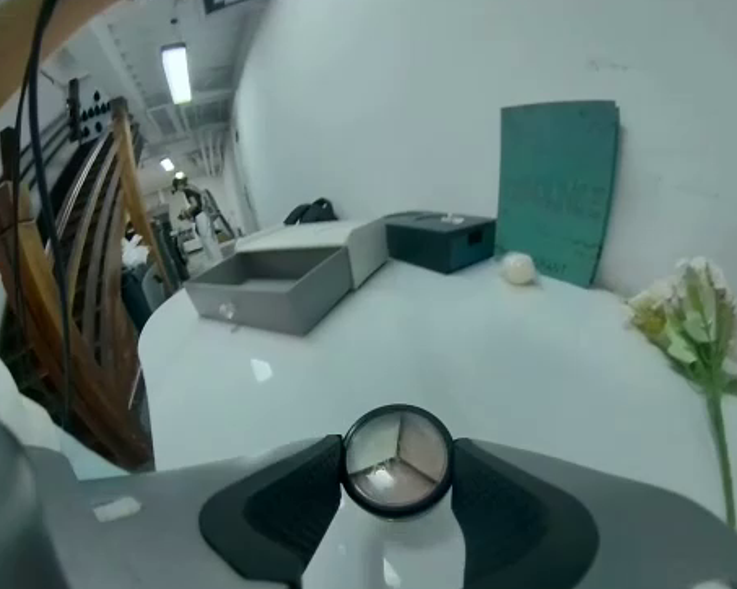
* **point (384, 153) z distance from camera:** 62 cm
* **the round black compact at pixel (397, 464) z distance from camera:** 8 cm
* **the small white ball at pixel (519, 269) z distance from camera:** 30 cm
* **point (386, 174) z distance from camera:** 64 cm
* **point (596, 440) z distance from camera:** 10 cm
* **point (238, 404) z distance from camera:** 19 cm
